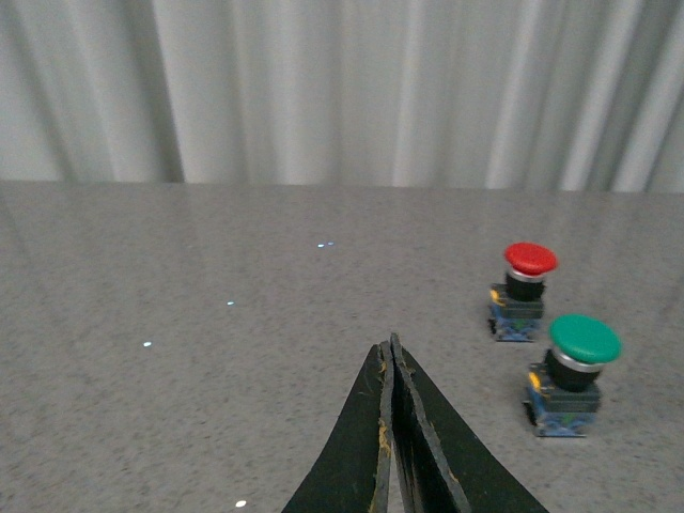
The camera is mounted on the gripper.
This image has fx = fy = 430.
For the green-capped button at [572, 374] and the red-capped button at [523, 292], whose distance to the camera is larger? the red-capped button
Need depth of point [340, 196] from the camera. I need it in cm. 62.6 cm
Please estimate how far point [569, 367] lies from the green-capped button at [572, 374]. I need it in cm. 0.5 cm
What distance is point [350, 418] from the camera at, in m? 0.073 m
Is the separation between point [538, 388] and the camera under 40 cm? yes
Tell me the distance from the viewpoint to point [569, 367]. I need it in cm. 24.1 cm
